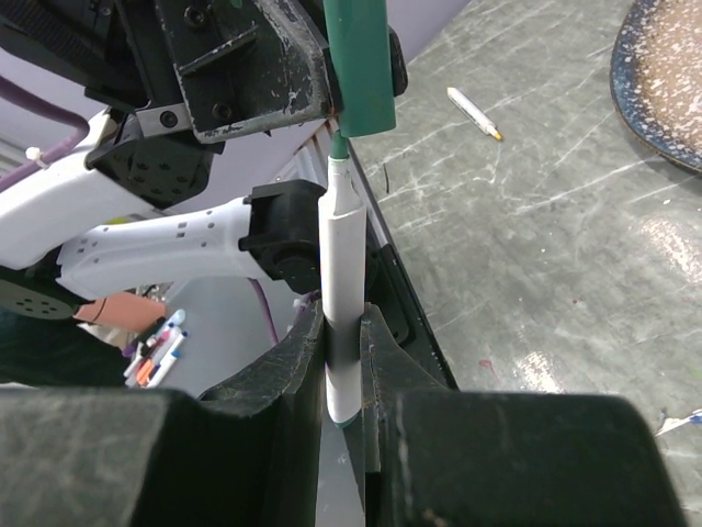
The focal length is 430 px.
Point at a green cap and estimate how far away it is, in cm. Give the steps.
Location: (359, 66)
Edge pixels: (335, 69), (390, 65)
Span in pixels = sqrt((390 - 335)**2 + (69 - 65)**2) = 55 px
Real span ~ 1.2 cm
Depth = focal length * real span / span in pixels = 430 * 1.2 / 55 = 9.4 cm
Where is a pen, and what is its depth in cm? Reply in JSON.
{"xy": [342, 251], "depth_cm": 11.9}
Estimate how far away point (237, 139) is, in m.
0.647
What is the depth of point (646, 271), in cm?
29.5
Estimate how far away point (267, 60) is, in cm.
11.1
